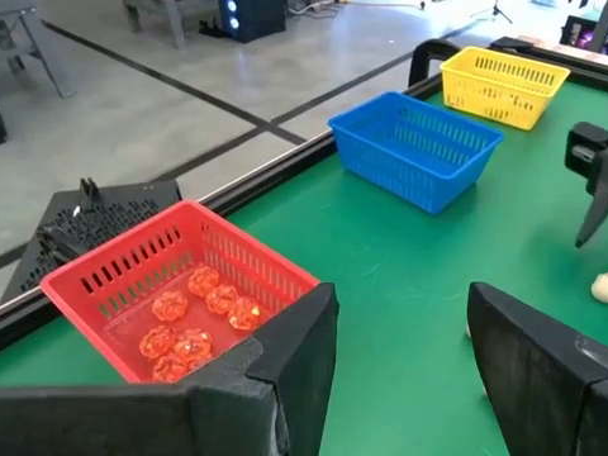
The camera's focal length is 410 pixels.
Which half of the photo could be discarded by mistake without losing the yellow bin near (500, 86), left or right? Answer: Left
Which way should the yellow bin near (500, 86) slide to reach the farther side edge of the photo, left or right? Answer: Left
